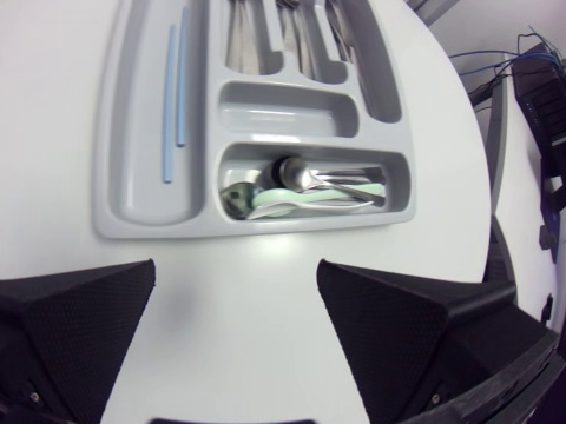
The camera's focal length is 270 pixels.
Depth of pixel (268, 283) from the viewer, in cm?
~22.7 centimeters
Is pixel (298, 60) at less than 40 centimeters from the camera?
Yes
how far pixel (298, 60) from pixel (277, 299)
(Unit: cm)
~24.5 centimeters
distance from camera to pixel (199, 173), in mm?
~203 millimeters
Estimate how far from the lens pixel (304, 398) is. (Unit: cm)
~22.9 centimeters
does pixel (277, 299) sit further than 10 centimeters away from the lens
Yes
